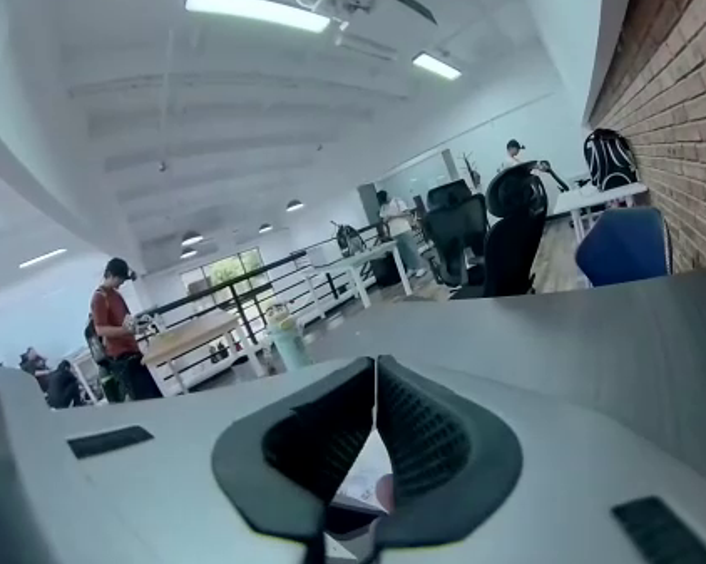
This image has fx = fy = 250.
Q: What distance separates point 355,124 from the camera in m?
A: 5.14
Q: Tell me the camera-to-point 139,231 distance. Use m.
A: 5.01
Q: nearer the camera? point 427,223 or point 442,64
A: point 427,223
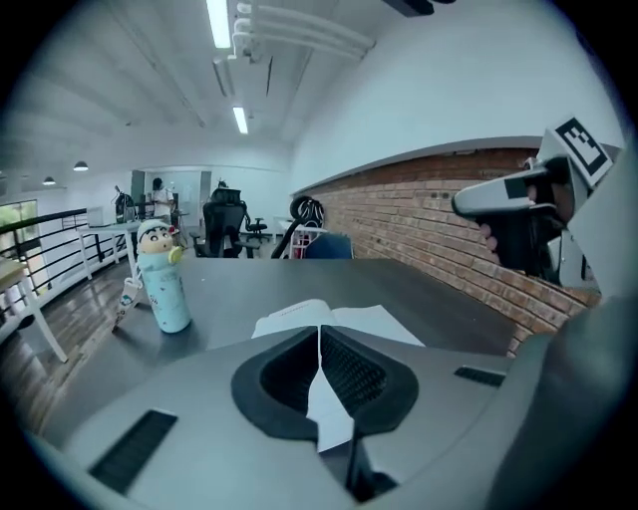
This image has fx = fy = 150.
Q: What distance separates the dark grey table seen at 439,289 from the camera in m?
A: 0.61
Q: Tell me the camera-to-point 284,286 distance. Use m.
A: 0.52
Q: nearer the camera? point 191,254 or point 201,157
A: point 191,254
